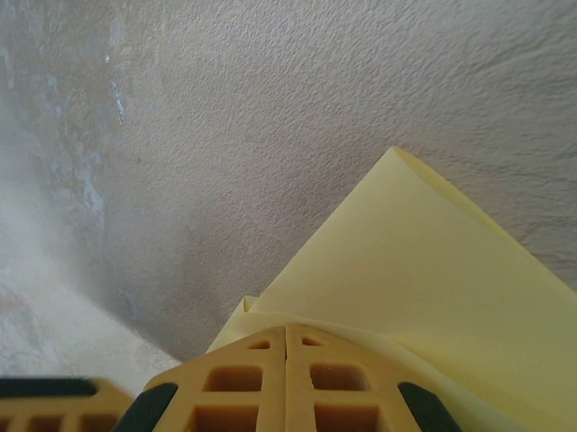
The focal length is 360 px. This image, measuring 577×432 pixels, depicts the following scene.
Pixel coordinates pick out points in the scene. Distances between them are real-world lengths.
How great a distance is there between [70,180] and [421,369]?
0.445ft

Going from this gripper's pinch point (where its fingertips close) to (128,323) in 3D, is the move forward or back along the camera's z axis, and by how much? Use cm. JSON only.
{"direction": "forward", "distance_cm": 5.1}

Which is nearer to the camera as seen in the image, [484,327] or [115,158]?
[484,327]

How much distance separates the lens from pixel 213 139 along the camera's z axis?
88 mm

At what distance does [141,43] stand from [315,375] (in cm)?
9.1

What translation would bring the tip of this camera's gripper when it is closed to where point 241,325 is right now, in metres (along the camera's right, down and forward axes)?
(-0.014, -0.002, 0.008)

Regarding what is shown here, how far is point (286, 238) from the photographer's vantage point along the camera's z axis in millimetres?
85

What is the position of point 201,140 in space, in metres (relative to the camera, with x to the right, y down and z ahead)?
(-0.022, -0.019, 0.091)

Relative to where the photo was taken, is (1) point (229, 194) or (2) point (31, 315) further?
(2) point (31, 315)

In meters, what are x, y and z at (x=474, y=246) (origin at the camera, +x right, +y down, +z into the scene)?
(0.033, 0.006, 0.061)

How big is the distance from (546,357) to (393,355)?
0.026 m

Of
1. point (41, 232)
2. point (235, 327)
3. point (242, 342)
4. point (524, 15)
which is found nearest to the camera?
point (524, 15)

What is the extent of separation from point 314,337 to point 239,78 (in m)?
0.061

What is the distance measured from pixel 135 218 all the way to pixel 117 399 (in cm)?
5.4

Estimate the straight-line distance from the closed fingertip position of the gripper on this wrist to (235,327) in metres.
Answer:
0.019

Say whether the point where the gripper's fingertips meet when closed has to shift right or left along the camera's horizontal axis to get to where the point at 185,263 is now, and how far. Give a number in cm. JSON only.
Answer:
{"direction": "left", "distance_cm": 3.2}

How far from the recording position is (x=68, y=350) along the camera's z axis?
0.199m

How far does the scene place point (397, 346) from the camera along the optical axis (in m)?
0.074

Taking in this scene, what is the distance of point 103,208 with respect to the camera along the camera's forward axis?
5.07 inches

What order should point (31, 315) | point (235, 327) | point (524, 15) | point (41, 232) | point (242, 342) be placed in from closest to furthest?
1. point (524, 15)
2. point (242, 342)
3. point (235, 327)
4. point (41, 232)
5. point (31, 315)

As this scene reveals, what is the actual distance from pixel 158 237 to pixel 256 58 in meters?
0.067

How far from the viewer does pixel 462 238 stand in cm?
6.2

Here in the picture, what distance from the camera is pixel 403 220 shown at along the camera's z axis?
66 mm

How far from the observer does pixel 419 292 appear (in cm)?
6.8

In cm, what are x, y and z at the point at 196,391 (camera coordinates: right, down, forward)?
(-1.6, 3.1, 6.1)

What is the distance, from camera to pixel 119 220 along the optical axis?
12.5cm

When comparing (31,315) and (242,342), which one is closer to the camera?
(242,342)
